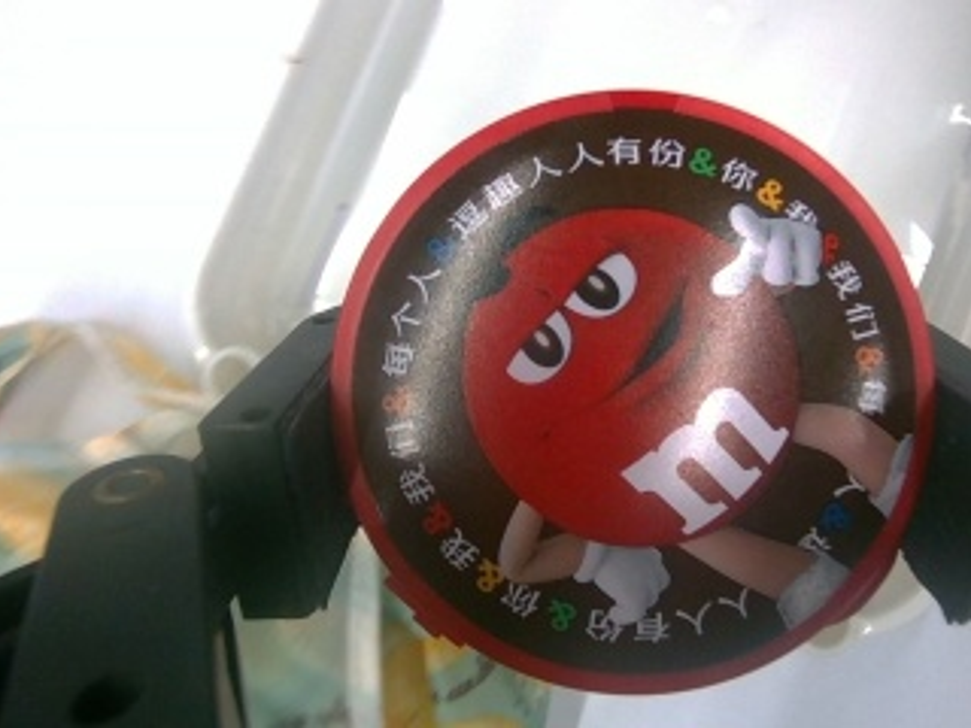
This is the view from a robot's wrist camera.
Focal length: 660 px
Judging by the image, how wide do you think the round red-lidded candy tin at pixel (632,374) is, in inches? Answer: Something like 2.8 inches.
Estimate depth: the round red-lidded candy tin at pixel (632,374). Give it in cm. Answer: Depth: 7.9 centimeters.
